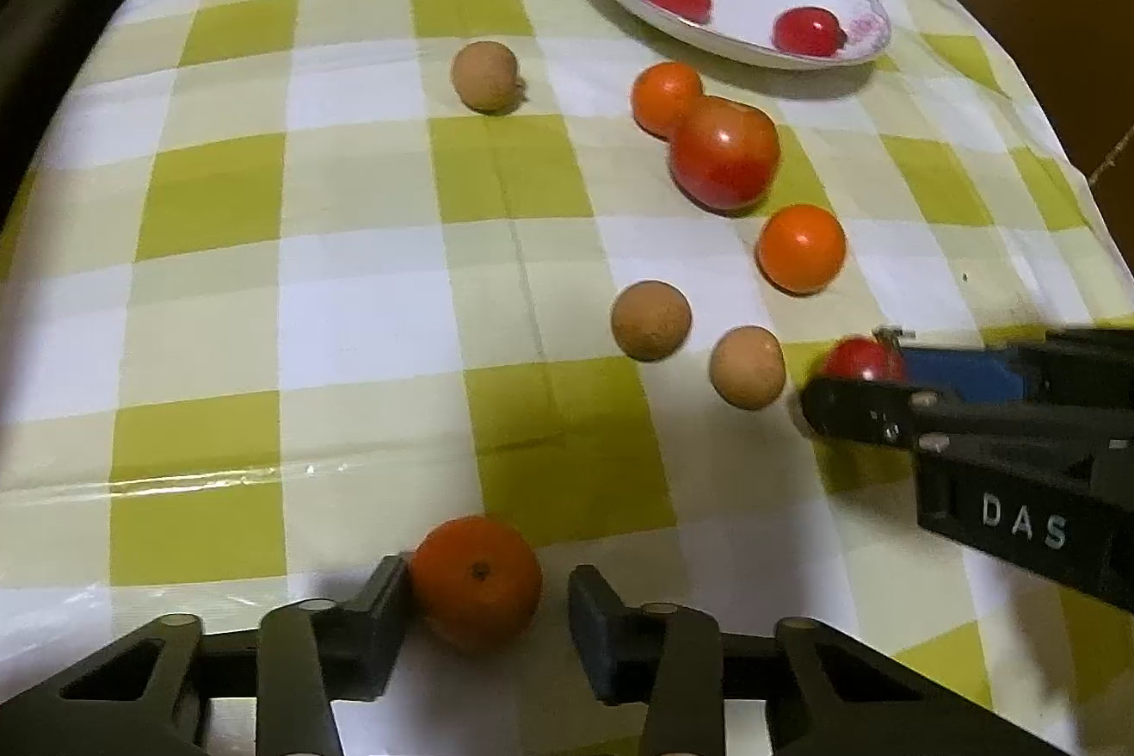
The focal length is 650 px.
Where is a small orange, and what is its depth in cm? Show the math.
Pixel: (476, 591)
Endpoints: (450, 520), (505, 645)
Apparent span = √((505 - 450)² + (645 - 520)²) = 137 px
Real span ≈ 3.2 cm
Depth = focal length · real span / apparent span = 650 · 3.2 / 137 = 15.2 cm
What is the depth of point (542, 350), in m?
0.200
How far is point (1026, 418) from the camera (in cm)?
10.3
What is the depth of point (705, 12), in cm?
25.4
